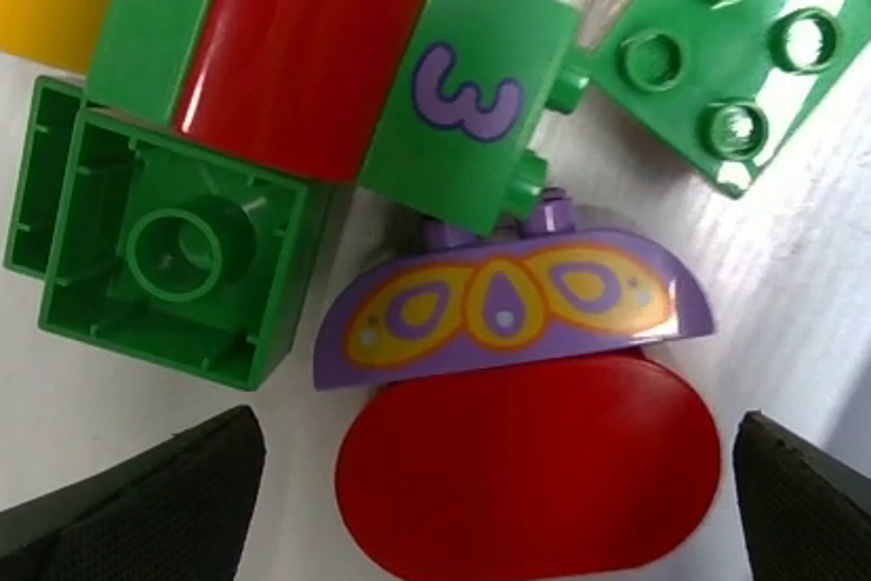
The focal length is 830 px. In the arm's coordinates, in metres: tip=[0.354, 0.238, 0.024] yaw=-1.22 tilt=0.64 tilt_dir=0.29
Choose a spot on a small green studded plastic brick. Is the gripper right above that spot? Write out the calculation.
Small green studded plastic brick: pixel (184, 255)
Where the gripper would land: (493, 428)
Gap right in the image ≈ -0.046 m
Gap up in the image ≈ 0.034 m
Image right, in the arm's axes = (cos(yaw), sin(yaw)) = (cos(-1.22), sin(-1.22)) = (0.344, -0.939)
Image up, in the arm's axes = (-sin(yaw), cos(yaw)) = (0.939, 0.344)
Move = gap right × image right + gap up × image up = -0.046 × (0.344, -0.939) + 0.034 × (0.939, 0.344) = (0.016, 0.055) m
Goal = tip + move = (0.354, 0.238) + (0.016, 0.055) = (0.370, 0.293) m
Length of the move = √(0.016² + 0.055²) = 0.057 m
Lined up (within 0.02 m)? 0.057 ≥ 0.02, so no
